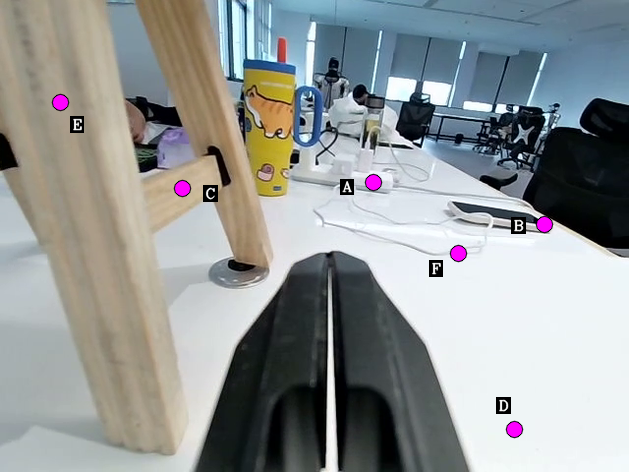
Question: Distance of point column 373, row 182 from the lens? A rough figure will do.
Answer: 63 centimeters from the camera.

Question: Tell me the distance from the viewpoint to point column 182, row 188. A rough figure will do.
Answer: It's 17 centimeters away.

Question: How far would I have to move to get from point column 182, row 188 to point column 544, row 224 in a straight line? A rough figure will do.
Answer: Just about 60 centimeters.

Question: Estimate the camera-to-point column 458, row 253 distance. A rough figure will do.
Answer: It's 40 centimeters away.

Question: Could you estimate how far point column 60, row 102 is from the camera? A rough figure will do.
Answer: Depth: 8 centimeters.

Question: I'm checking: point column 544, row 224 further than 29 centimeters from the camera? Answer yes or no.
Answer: Yes

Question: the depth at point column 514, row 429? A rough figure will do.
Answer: Roughly 18 centimeters.

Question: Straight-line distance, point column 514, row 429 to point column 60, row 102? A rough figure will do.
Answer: Approximately 26 centimeters.

